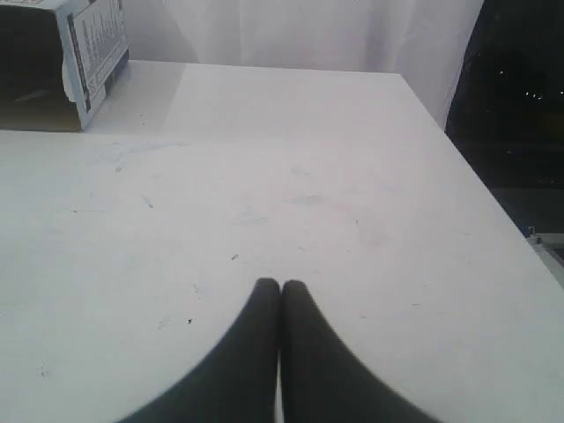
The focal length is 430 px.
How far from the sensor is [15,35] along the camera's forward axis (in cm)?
42.3

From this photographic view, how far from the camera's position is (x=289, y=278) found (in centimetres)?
32.4

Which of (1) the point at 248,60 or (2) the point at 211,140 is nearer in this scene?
(2) the point at 211,140

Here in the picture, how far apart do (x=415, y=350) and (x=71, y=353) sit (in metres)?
0.214

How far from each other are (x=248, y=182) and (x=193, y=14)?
398 mm

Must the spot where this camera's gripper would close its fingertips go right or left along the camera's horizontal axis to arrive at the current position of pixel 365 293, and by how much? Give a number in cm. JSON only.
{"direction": "right", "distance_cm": 6.2}

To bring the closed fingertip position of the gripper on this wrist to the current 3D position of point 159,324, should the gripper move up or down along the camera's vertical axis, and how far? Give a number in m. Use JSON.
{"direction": "down", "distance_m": 0.055}

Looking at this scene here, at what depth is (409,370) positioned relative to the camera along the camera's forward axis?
0.267 meters

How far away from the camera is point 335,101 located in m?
0.582

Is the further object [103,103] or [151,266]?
[103,103]

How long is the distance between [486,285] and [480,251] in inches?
1.47

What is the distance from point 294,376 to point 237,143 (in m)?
0.425

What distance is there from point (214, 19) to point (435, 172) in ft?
1.459

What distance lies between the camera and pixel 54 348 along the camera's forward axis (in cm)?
27.2

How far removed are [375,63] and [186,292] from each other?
0.595 m

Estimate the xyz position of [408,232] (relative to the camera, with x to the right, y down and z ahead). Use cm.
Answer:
(10.9, 3.4, 37.2)

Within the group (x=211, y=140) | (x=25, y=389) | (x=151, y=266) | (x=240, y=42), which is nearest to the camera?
(x=25, y=389)

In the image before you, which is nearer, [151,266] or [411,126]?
[151,266]

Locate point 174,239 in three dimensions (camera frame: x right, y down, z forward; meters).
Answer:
(-0.087, 0.038, 0.354)

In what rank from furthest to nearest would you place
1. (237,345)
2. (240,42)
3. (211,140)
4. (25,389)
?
(240,42) → (211,140) → (25,389) → (237,345)

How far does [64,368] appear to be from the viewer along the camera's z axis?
0.261m

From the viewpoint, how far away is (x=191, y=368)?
0.262 m

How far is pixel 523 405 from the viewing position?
0.251 m

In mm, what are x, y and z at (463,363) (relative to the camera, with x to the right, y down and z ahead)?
(114, 106, 272)

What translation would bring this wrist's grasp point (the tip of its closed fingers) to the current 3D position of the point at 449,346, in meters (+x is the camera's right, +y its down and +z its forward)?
(0.109, 0.067, 0.161)

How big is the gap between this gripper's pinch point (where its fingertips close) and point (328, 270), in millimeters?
216

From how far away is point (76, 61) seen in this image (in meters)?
0.470
